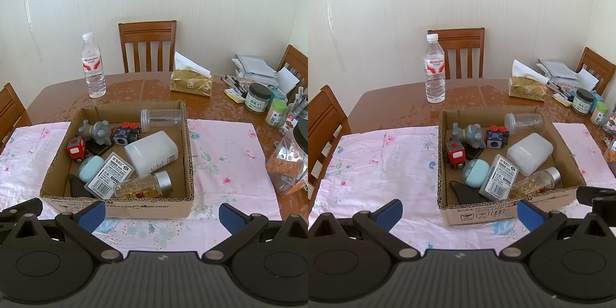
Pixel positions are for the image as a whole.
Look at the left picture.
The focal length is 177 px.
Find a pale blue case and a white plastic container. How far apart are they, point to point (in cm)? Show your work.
Pale blue case: pixel (90, 167), depth: about 31.5 cm
White plastic container: pixel (151, 151), depth: about 30.8 cm
Difference in the image plane: about 12.0 cm
Depth difference = 31.5 - 30.8 = 0.7 cm
Total distance = sqrt(difference in the image plane^2 + depth difference^2) = sqrt(12.0^2 + 0.7^2) = 12.0 cm
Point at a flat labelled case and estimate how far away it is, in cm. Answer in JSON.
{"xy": [111, 174], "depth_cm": 31.0}
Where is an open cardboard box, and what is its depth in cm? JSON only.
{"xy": [188, 151], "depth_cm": 29.0}
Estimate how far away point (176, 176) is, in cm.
32.8
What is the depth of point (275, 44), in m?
0.951
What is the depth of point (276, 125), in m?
0.439
